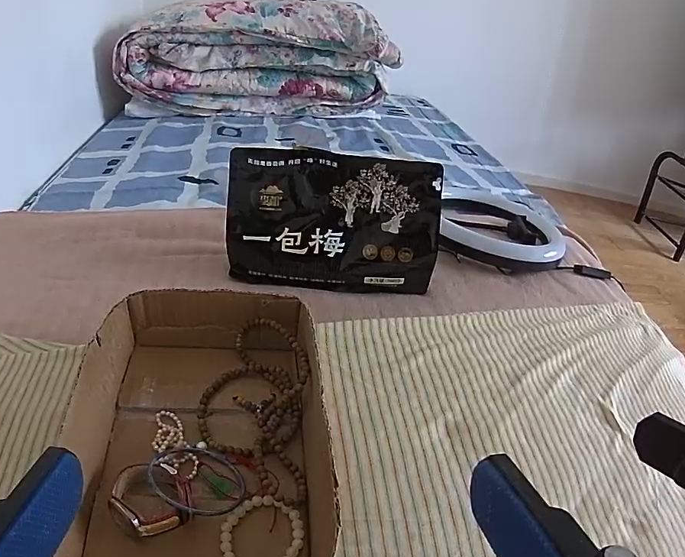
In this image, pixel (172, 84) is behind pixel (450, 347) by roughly 23.4 in.
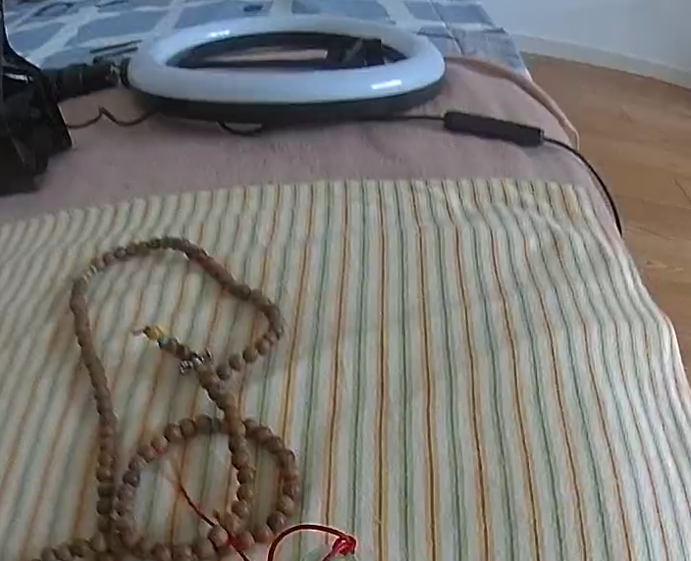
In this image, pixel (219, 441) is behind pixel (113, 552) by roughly 1.5 in.
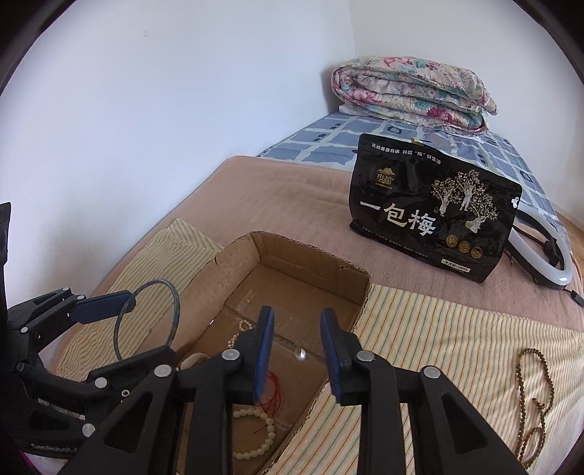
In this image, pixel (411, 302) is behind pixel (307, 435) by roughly 3.1 in.
